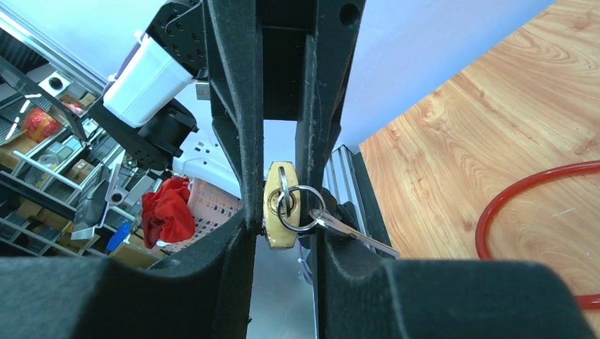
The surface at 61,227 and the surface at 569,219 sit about 511.5 cm from each other.
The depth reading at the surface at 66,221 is 397.2 cm.
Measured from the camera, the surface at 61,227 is 403.0 cm away.
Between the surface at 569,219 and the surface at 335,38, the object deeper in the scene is the surface at 569,219.
